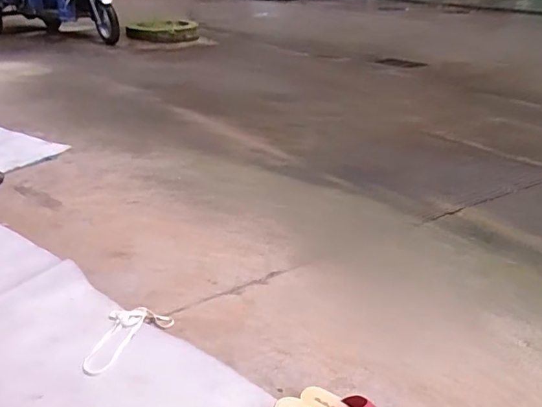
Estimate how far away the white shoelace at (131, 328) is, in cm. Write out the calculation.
Edges: (83, 373), (168, 316)
Physical size: about 23.9 cm
Apparent size = sqrt((168 - 83)^2 + (373 - 316)^2) = 102 px
Focal length: about 500 px
Depth = focal length * physical size / apparent size = 500 * 23.9 / 102 = 117.2 cm
